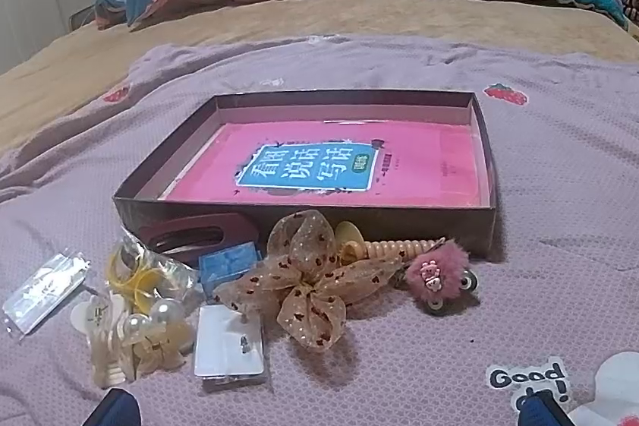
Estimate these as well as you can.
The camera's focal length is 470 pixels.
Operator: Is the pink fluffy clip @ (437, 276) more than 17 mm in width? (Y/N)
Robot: Y
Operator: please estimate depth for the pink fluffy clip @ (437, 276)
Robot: 27.8 cm
